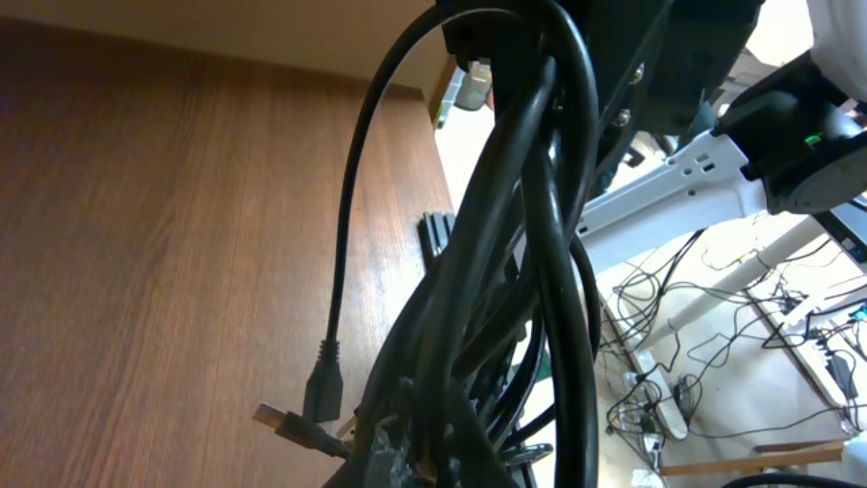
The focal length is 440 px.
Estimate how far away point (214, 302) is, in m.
0.48
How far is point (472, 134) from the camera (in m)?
2.36
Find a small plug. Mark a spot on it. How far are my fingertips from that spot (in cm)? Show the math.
Where the fingertips would meet: at (429, 400), depth: about 9.5 cm
Small plug: at (323, 393), depth: about 22.3 cm
Ahead = object depth - fingertip depth = 22.3 - 9.5 = 12.8 cm
Right of the fingertips: about -5.5 cm
Down from the fingertips: about 4.2 cm
Total distance = sqrt(ahead^2 + right^2 + down^2) = sqrt(12.8^2 + (-5.5)^2 + 4.2^2) = 14.6 cm
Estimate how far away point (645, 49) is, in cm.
11.9
